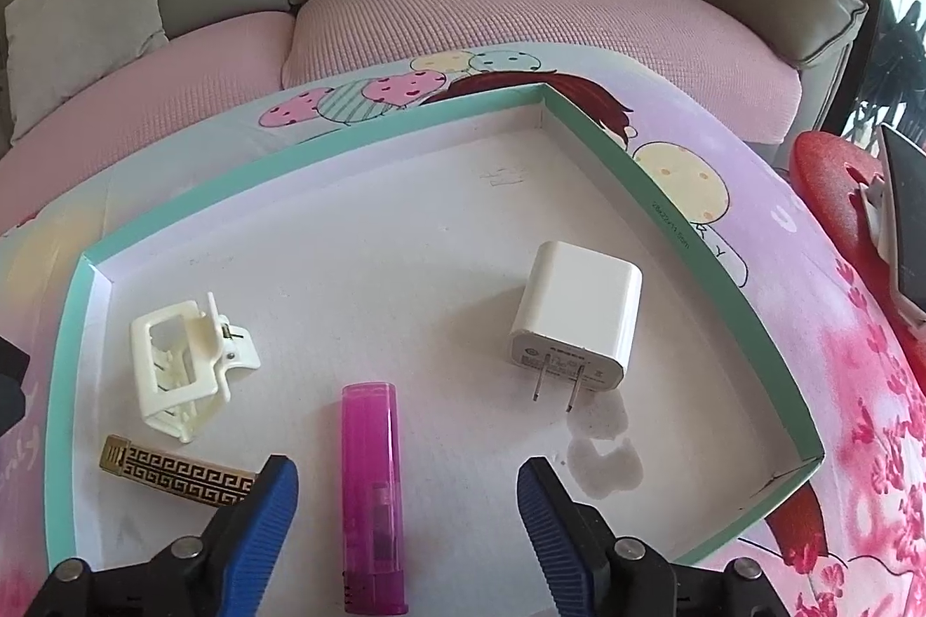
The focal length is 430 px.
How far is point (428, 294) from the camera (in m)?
0.179
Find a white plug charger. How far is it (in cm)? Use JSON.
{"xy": [576, 315], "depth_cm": 13.3}
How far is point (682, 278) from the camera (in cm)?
15.5
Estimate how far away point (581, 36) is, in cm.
35.8
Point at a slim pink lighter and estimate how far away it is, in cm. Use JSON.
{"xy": [370, 502], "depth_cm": 13.4}
